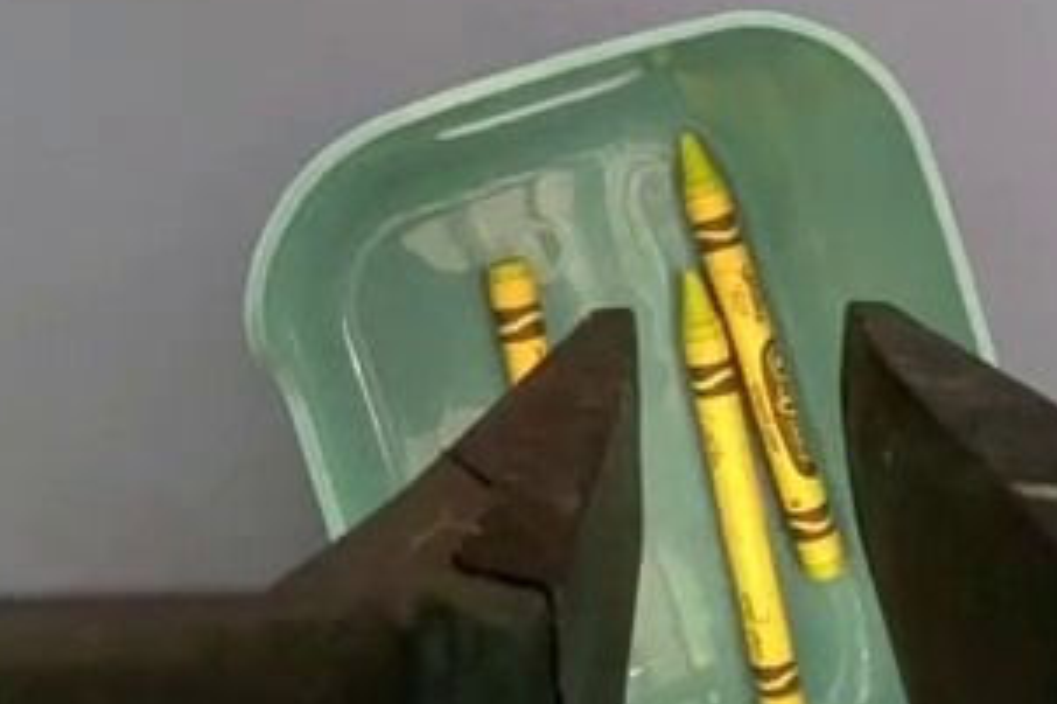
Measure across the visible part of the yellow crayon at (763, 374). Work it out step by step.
True size: about 9.0 cm
Edge pixels: (686, 134), (829, 577)
Apparent size = sqrt((829 - 686)^2 + (577 - 134)^2) = 466 px
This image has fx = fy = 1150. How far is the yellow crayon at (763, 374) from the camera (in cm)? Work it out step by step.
Depth = focal length * true size / apparent size = 1150 * 9.0 / 466 = 22.2 cm
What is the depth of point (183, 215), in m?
0.201
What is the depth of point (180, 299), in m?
0.200
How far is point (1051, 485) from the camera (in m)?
0.071
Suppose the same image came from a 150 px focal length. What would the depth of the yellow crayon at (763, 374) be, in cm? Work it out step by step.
Depth = focal length * true size / apparent size = 150 * 9.0 / 466 = 2.9 cm
